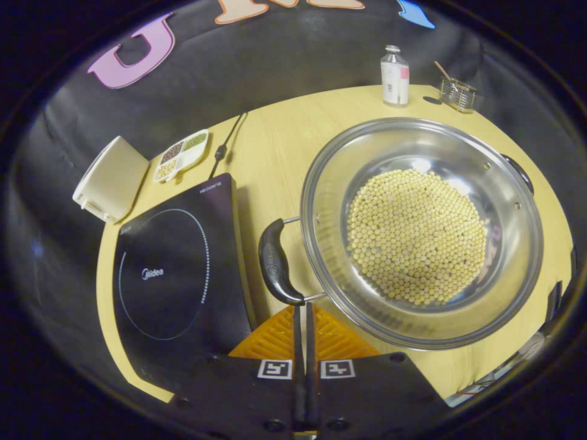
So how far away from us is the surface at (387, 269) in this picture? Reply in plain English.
The surface at (387, 269) sits about 7.5 inches away.
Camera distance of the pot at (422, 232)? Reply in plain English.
I'd say 7.8 inches.
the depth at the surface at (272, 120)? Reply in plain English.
Close to 15.6 inches.
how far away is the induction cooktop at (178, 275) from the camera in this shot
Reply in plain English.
I'd estimate 7.4 inches.
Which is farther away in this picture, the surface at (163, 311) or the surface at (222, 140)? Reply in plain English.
That would be the surface at (222, 140).
